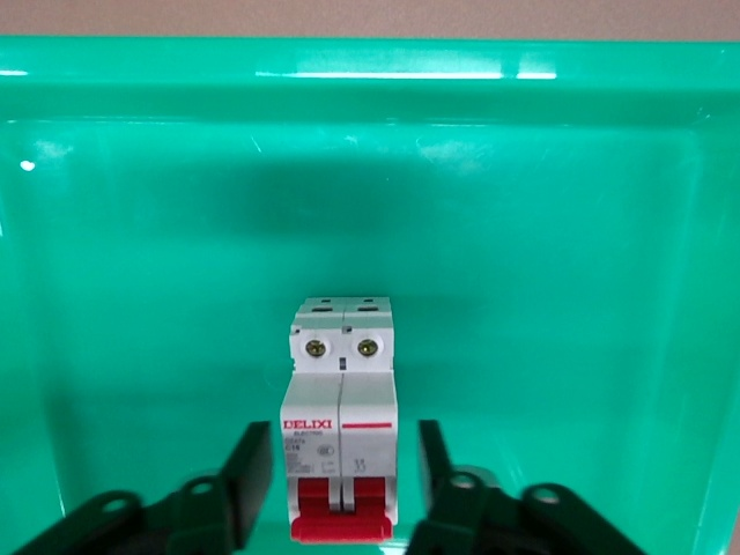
### Locate the circuit breaker with one point. If something is missing from the image, reply null.
(341, 445)

### Range to the surface at (694, 380)? No need to be exact. Tell me briefly.
Its depth is about 7 inches.

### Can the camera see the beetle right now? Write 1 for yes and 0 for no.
0

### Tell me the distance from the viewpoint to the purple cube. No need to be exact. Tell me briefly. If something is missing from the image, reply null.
null

### Roughly how far is the surface at (402, 149) from the surface at (337, 49) in the actual scene? No need to be exact. Tell me briefly.
They're about 2 inches apart.

